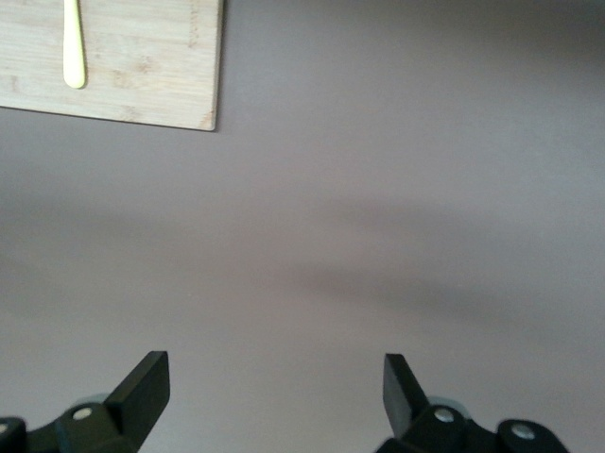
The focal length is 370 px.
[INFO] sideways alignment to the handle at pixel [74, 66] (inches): 9.8 to the left
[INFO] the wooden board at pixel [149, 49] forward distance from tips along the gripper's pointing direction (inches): 10.9
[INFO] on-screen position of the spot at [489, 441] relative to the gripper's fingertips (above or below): below
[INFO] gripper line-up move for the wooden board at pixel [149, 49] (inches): 6.4 to the left, 9.1 up
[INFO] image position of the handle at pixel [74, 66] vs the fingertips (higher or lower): higher
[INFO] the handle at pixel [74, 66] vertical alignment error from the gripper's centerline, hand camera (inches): 8.4 up
